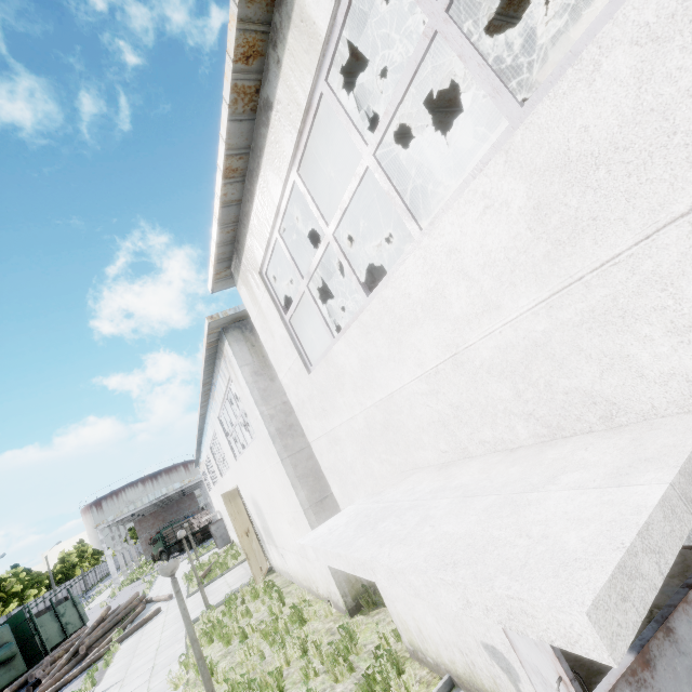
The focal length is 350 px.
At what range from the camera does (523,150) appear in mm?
2111

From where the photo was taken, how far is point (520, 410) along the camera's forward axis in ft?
8.80

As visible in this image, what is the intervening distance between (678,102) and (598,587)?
79.4 inches

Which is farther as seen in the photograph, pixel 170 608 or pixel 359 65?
pixel 170 608

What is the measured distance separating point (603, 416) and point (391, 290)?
200 centimetres

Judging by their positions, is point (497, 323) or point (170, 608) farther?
point (170, 608)

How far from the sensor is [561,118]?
191cm

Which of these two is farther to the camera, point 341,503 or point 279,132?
point 341,503

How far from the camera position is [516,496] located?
1929 mm

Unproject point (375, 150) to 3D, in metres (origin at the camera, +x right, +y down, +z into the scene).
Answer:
(0.27, -1.80, 3.19)

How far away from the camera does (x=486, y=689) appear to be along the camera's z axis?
168 inches

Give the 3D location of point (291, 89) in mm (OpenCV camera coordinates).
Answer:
(-602, -2831, 3814)

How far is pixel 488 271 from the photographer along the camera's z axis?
2.55 metres

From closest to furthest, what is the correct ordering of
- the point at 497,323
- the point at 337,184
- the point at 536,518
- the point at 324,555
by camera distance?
the point at 536,518
the point at 497,323
the point at 324,555
the point at 337,184

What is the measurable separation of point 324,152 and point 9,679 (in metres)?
28.9

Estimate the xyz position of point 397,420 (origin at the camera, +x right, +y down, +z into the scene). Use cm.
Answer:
(61, 87, 408)

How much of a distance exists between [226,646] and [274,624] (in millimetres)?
2038

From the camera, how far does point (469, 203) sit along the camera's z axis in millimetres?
2506

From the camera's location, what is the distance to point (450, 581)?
1471mm

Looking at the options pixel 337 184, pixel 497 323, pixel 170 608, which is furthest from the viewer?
pixel 170 608

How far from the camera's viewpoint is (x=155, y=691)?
31.8ft

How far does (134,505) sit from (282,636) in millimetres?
48269

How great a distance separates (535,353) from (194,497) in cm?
7716
